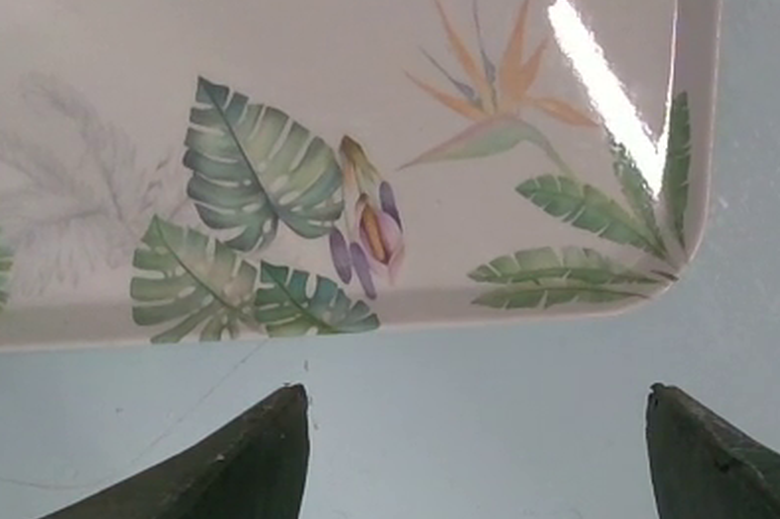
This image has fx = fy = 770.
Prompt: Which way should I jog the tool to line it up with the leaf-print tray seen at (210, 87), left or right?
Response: I'm going with left.

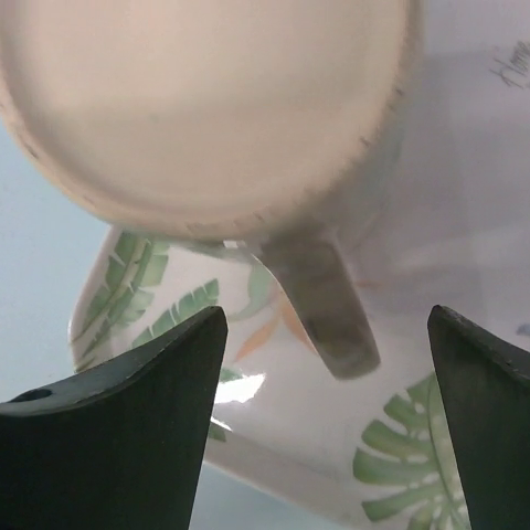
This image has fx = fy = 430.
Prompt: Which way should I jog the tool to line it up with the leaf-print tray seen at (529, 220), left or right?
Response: I'm going with right.

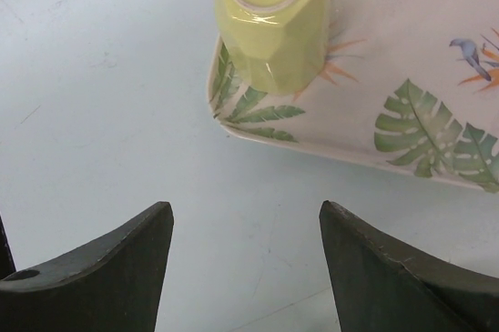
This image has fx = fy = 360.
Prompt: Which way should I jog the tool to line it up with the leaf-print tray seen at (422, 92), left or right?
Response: I'm going with right.

